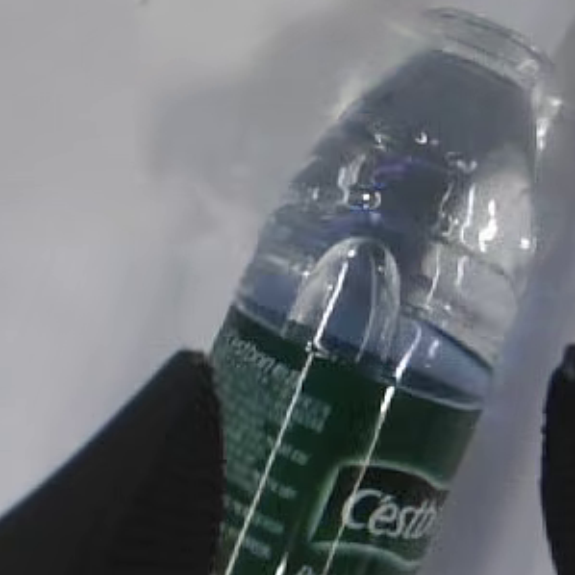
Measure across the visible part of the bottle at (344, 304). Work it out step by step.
Actual span ≈ 5.7 cm
Edges: (247, 267), (495, 362)
Span in the image = √((495 − 247)² + (362 − 267)²) = 266 px
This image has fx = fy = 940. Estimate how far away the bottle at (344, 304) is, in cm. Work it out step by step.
Distance = focal length × actual span ÷ span in the image = 940 × 5.7 ÷ 266 = 20.1 cm
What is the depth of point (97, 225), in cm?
26.0
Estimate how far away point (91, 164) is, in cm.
26.3
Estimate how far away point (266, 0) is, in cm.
26.0
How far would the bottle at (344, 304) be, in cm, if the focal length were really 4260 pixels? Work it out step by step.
Distance = focal length × actual span ÷ span in the image = 4260 × 5.7 ÷ 266 = 91.3 cm
